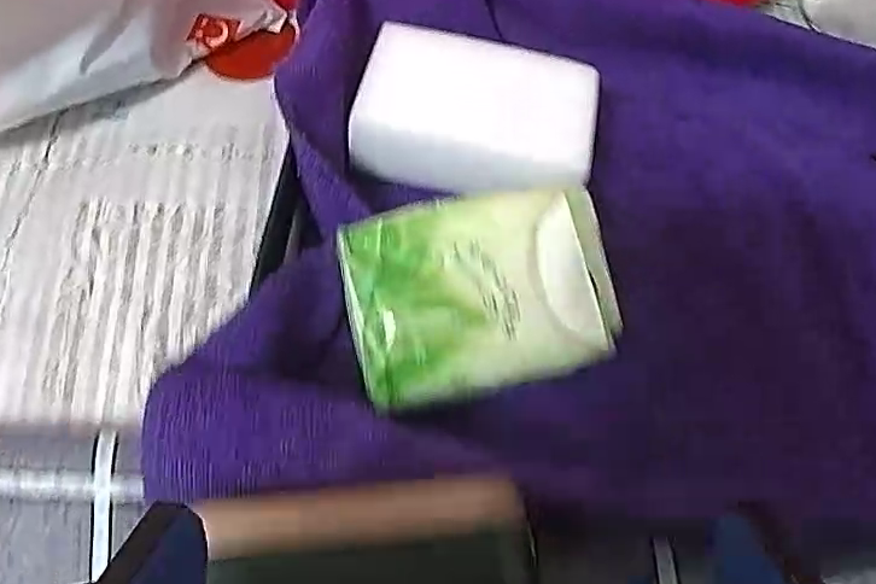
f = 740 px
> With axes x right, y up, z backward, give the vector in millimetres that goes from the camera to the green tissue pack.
(6, 5, -207)
